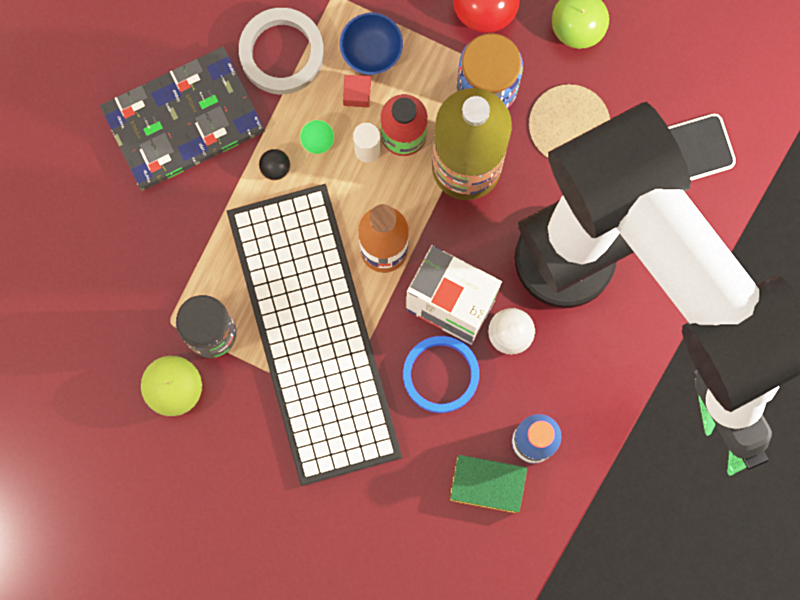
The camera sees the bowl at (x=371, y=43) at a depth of 2.5 m.
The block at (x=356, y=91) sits 2.5 m from the camera.
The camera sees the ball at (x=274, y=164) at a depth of 2.5 m.
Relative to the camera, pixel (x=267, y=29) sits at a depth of 2.6 m.
